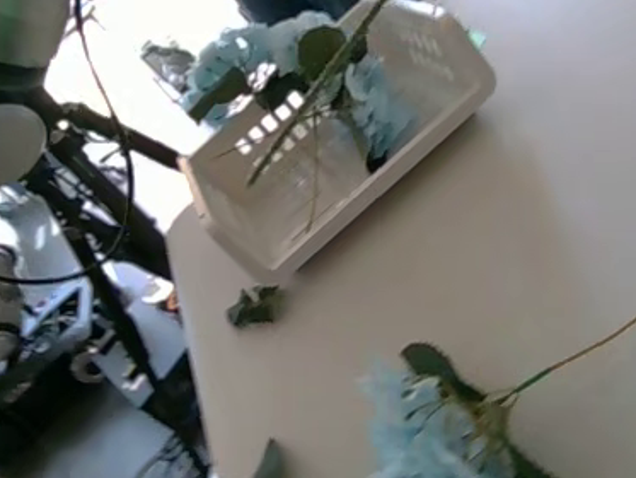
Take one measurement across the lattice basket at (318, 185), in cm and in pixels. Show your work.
Real size ≈ 36.2 cm
Opposite edges: (214, 238), (458, 22)
Apparent size = √((458 − 214)² + (238 − 22)²) = 326 px
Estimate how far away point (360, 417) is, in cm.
58.9
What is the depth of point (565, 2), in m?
0.850
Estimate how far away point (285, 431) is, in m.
0.631
